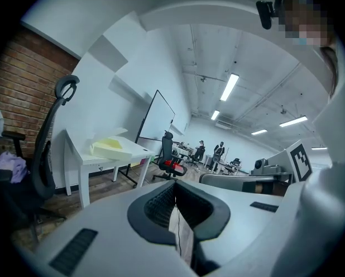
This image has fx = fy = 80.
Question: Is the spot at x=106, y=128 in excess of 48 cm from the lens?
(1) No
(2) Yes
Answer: 2

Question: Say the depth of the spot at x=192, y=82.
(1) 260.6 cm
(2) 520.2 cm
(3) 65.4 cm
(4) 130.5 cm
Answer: 1

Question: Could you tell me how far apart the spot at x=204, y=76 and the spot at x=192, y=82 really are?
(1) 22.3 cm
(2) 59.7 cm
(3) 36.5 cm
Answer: 2

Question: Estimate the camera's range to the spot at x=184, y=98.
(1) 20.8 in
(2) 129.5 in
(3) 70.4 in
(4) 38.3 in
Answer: 2

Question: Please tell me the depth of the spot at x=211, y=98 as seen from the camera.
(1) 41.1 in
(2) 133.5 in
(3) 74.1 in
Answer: 2

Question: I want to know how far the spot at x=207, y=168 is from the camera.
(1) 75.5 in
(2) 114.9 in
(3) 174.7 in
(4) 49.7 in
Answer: 3

